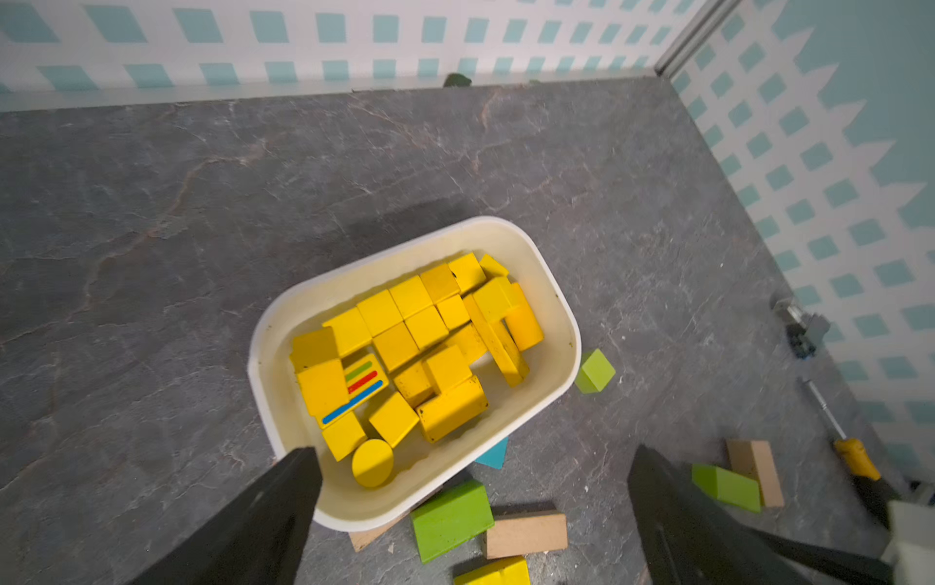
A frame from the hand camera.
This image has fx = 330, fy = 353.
[request] What's the tool-frame vertical offset between the gripper's line and the green block at <456, 516>, in cm?
[reply] down 17.5 cm
[request] I'm trying to aim at the white tub at <352, 508> — tell me the sideways and up/down shift. [cm]
[reply] left 7.9 cm; down 13.4 cm
[request] Give the horizontal offset in the image from the fingertips to the yellow block at <462, 403>. [cm]
[reply] left 0.7 cm
[request] How far off are the gripper fingertips from the yellow brick at <381, 315>, in cm?
[reply] 20.2 cm
[request] How far should you strafe to line up with the green block at <456, 516>, in cm?
[reply] left 1.2 cm
